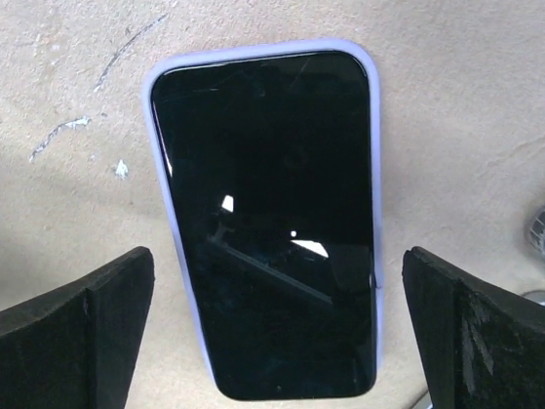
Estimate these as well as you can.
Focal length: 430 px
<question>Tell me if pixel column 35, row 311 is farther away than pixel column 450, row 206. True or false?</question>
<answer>False</answer>
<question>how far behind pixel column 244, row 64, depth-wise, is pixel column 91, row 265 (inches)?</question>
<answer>1.7in</answer>
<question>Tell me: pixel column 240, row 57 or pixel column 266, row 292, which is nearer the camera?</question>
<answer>Pixel column 240, row 57</answer>
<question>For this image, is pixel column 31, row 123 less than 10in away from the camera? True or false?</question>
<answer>True</answer>
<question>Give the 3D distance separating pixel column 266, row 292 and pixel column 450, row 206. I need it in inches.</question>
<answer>3.1in</answer>
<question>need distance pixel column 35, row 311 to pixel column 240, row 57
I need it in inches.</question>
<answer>3.7in</answer>
